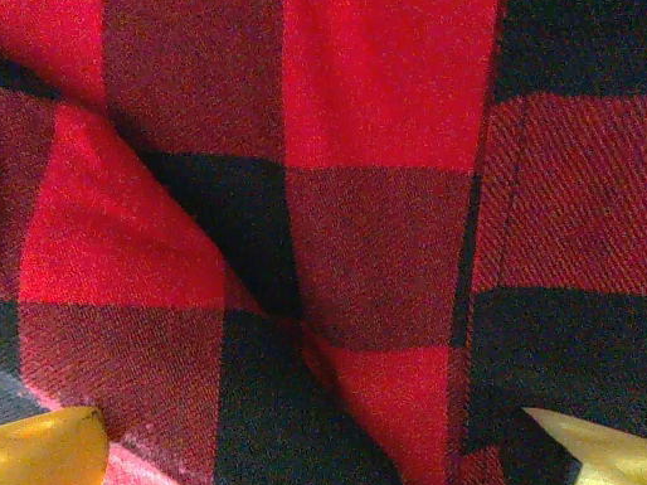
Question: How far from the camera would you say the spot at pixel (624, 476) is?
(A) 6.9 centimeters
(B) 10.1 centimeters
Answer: (A)

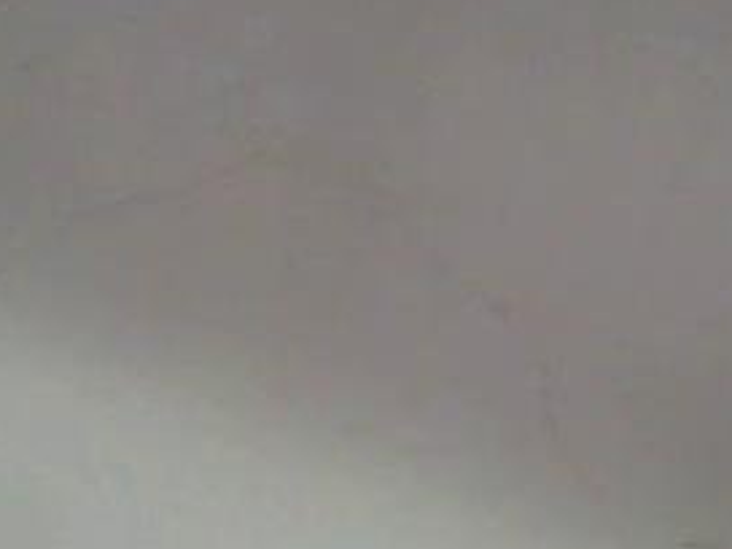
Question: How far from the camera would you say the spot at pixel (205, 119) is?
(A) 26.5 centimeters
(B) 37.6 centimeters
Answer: (A)

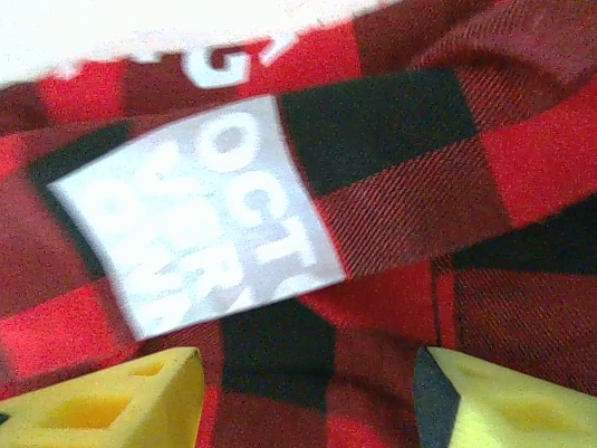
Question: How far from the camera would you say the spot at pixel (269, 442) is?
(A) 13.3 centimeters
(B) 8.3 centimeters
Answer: (A)

